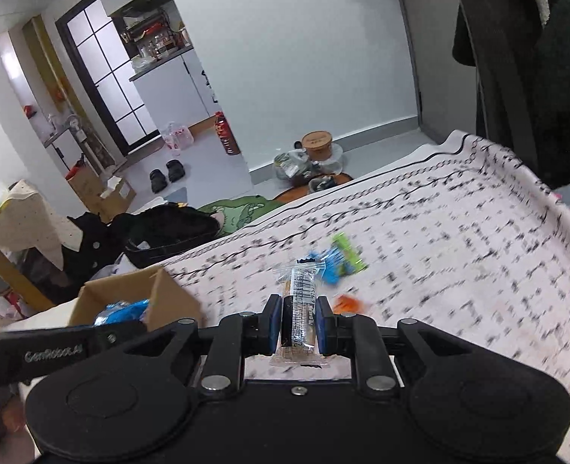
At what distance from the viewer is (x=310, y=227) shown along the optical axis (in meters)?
0.350

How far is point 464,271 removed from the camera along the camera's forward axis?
9.05 inches

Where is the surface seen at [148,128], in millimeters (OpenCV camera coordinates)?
(-1470, -1098, 2608)

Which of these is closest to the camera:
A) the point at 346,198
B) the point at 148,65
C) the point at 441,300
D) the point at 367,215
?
the point at 441,300

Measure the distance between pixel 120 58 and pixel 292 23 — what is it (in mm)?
2202

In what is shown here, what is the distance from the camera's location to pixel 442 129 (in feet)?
3.516

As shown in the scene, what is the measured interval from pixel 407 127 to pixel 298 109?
569mm

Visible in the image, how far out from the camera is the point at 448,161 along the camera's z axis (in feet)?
1.105

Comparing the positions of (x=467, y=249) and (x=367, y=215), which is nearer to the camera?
(x=467, y=249)

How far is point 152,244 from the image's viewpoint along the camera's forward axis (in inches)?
36.90

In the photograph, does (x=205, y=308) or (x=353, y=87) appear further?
(x=353, y=87)

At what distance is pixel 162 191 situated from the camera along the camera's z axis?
167.6 centimetres

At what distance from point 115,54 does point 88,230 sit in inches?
82.18

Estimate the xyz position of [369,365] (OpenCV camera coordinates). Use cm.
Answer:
(2.1, 3.4, 6.3)

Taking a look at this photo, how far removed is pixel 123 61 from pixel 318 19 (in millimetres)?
2261

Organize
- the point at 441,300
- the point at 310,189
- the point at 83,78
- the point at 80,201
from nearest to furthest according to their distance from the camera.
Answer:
the point at 441,300, the point at 310,189, the point at 80,201, the point at 83,78

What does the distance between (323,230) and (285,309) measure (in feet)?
0.723

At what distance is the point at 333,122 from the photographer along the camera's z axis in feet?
4.079

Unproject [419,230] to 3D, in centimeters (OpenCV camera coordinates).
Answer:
(14.7, -0.2, 28.4)

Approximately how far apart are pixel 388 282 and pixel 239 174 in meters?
1.315

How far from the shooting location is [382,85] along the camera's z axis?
3.707 feet

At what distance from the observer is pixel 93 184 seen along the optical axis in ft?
5.184

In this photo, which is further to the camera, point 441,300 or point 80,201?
point 80,201
